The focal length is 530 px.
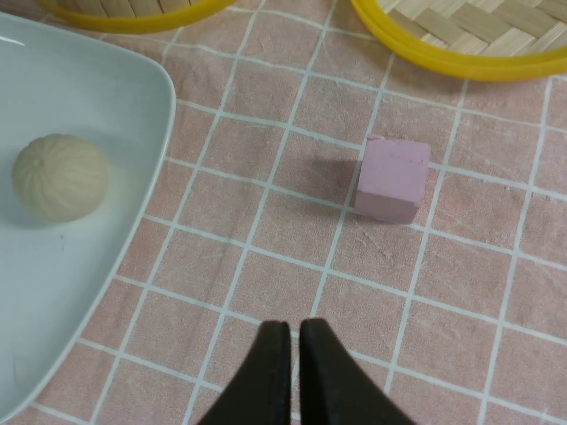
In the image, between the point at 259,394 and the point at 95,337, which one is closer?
the point at 259,394

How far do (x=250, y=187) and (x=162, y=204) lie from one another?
0.181ft

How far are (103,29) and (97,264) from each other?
168 millimetres

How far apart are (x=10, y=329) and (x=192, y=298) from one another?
105 millimetres

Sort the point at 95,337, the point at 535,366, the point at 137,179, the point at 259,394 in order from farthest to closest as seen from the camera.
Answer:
the point at 137,179 → the point at 95,337 → the point at 535,366 → the point at 259,394

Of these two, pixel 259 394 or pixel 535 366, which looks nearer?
pixel 259 394

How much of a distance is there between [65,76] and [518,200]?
294mm

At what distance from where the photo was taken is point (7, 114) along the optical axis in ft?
1.151

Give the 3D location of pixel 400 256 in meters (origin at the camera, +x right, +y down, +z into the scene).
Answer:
(0.066, 0.025, 0.304)

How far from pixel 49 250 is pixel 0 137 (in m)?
0.089

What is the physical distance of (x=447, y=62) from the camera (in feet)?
1.069

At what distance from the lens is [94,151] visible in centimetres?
31.1

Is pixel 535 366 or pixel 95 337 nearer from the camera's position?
pixel 535 366

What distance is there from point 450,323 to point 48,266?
0.231 m

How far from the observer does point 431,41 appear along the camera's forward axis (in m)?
0.341

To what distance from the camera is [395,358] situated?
0.285 metres

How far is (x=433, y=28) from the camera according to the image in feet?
1.131

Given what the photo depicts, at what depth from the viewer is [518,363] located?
28.0 cm

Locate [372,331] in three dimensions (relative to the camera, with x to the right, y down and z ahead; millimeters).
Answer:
(49, 65, 291)

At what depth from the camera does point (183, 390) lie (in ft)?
0.943

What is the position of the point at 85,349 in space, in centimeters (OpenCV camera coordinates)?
(-11.1, 7.7, 29.9)

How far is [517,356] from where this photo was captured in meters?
0.281

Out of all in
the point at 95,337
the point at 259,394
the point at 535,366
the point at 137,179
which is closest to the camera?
the point at 259,394
